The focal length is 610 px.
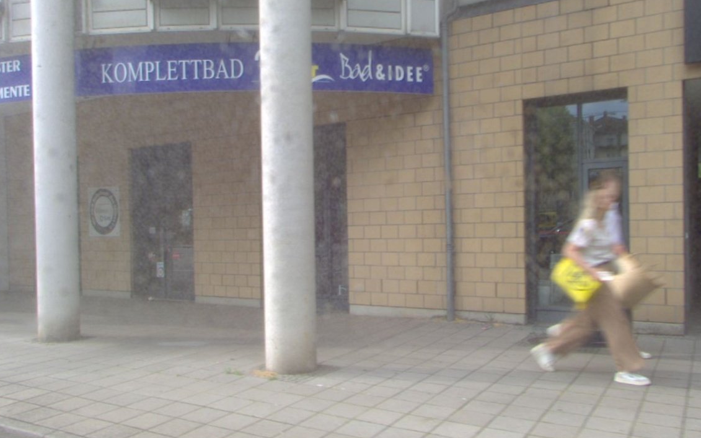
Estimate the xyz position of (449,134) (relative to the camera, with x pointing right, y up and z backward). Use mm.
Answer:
(1409, 1152, -8719)

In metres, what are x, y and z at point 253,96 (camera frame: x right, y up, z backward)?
(-1.71, 2.06, -10.73)

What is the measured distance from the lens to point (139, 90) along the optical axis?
8296 millimetres

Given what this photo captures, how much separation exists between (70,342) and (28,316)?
9.57 feet

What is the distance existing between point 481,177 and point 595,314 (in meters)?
3.50

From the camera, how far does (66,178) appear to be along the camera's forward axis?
7736 mm

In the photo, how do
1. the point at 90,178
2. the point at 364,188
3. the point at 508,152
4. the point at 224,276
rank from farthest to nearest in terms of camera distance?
the point at 90,178, the point at 224,276, the point at 364,188, the point at 508,152

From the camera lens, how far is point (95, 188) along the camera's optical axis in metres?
12.9

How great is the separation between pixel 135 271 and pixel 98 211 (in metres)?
1.53

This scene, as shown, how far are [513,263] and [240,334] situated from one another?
3.81m

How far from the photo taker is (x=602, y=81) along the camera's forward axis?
7.81 m

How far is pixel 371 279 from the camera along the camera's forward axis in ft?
31.2

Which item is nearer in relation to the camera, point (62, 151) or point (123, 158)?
point (62, 151)

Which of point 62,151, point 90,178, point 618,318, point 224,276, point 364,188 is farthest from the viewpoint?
point 90,178

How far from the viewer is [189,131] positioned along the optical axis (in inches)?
453

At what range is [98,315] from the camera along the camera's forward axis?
32.9 feet

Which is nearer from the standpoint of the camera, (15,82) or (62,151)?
(62,151)

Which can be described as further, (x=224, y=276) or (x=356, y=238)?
(x=224, y=276)

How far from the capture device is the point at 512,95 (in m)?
8.40

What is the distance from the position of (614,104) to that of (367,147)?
3.57 m

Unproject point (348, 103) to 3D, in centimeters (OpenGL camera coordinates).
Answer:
(-3, 177, -972)

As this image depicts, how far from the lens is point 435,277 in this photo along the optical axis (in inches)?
353

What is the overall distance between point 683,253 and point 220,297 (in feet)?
24.4
